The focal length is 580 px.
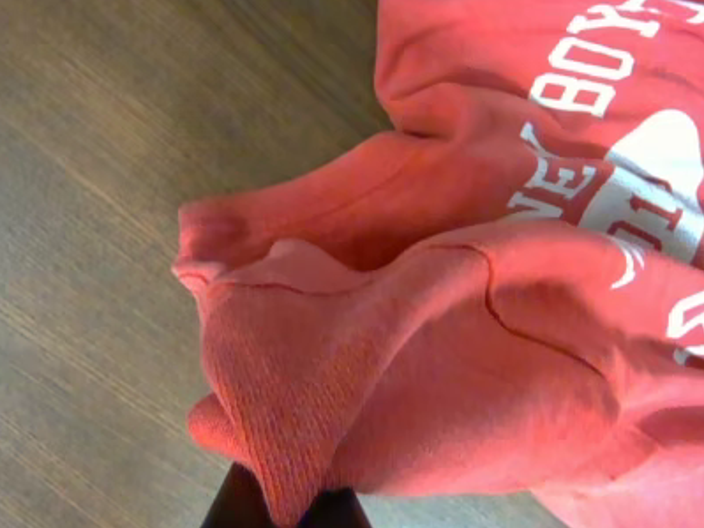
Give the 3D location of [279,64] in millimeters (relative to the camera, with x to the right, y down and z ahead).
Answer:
(-37, -100, 283)

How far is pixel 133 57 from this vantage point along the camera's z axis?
0.268 m

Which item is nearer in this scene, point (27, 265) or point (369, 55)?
point (27, 265)

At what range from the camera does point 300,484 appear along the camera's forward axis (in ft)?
0.238

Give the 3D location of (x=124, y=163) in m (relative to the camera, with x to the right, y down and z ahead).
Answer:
(-0.112, -0.049, 0.271)

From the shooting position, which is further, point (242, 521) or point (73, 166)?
point (73, 166)

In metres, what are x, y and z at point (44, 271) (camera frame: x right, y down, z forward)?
(-0.150, 0.004, 0.266)

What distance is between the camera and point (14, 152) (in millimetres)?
260

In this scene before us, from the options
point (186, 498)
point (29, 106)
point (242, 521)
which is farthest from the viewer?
point (186, 498)

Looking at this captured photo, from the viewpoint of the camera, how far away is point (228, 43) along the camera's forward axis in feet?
0.908

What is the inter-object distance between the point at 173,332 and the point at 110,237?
5.7cm

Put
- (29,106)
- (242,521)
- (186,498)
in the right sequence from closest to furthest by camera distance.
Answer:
(242,521)
(29,106)
(186,498)

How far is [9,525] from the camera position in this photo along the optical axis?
0.890ft

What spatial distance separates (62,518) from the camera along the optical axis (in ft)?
0.906

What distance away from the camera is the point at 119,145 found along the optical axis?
26.9cm

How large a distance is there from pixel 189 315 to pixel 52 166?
3.88 inches

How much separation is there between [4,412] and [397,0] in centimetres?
27.6

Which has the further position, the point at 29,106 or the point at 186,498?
the point at 186,498

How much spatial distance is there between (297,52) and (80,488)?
0.804ft

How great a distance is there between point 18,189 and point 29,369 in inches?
3.49

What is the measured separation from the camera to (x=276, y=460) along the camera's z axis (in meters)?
0.078

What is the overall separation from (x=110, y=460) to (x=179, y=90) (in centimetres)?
18.8

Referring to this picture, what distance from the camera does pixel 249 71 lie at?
11.02 inches
